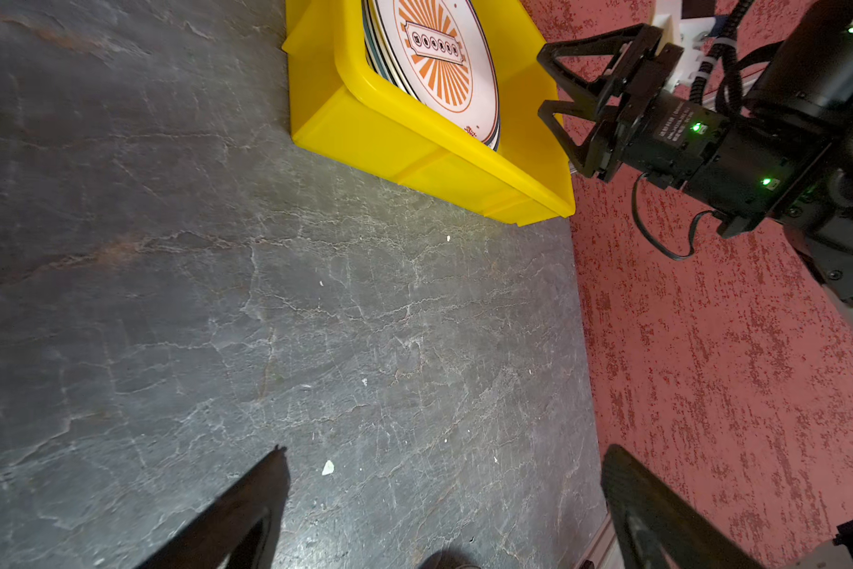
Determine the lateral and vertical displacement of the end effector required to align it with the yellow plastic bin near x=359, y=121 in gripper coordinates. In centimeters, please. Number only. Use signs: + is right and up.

(-5.8, 8.1)

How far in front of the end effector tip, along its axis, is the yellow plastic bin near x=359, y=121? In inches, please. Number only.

6.8

